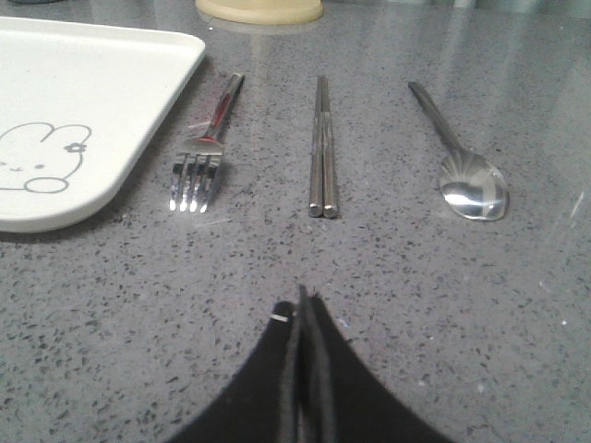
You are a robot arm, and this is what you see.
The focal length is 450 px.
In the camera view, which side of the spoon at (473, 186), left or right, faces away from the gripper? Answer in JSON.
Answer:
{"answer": "right"}
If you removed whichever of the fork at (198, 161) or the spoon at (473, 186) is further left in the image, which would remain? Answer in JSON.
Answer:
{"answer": "the spoon"}
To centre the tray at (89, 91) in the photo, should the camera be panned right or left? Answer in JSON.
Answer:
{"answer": "left"}
